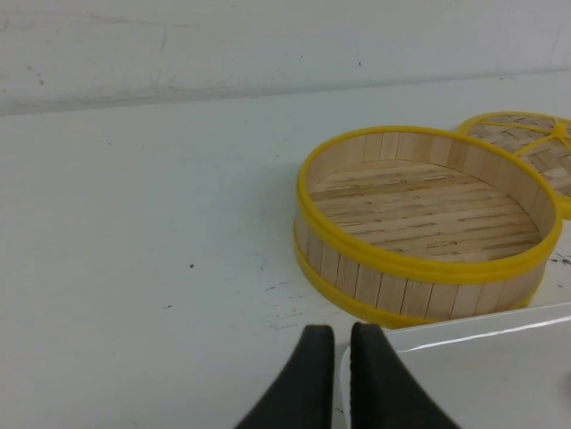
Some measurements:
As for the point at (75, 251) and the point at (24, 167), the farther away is the point at (24, 167).
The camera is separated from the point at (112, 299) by 42.6 cm.
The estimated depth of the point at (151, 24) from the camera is 66.1 cm.
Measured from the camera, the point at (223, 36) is 69.2 cm away.
